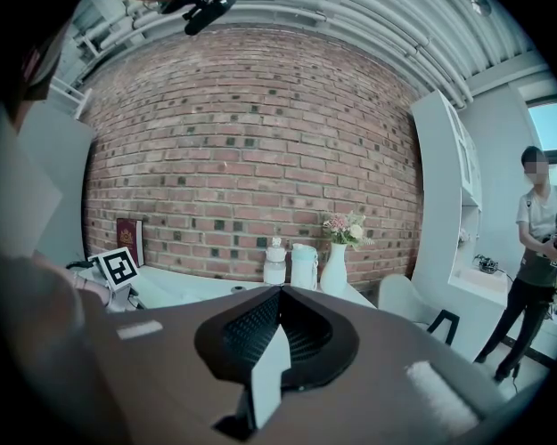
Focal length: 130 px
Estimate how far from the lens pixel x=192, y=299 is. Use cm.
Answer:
35.9 centimetres
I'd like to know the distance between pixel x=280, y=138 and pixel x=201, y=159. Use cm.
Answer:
34.2 centimetres
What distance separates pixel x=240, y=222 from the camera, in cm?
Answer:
53.1 centimetres
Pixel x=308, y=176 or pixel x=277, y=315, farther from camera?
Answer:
pixel x=308, y=176
